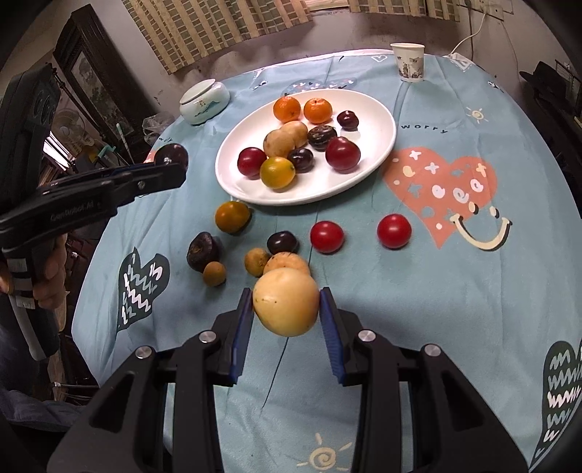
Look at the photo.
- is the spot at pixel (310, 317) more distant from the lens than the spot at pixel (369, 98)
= no
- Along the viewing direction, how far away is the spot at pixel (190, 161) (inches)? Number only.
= 15.6
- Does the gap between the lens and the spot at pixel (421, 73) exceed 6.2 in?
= yes
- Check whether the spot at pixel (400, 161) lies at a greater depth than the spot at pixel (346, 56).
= no
